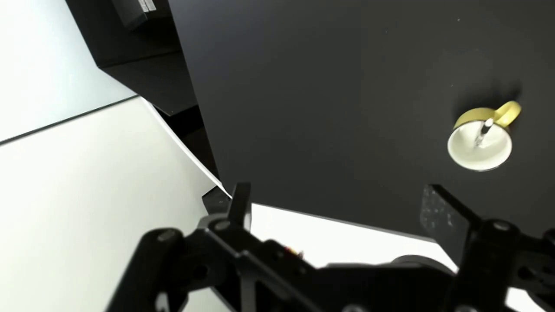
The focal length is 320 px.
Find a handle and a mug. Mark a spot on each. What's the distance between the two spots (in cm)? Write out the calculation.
Handle: pixel (507, 112), depth ≈ 50.9 cm
Mug: pixel (480, 142), depth ≈ 57.2 cm
Difference across the image ≈ 4.6 cm
Depth difference = 57.2 − 50.9 = 6.3 cm
Straight-line distance = √(difference across the image² + depth difference²) = √(4.6² + 6.3²) = 7.8 cm
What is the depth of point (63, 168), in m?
1.326
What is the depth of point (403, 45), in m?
0.608
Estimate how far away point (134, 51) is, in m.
1.570
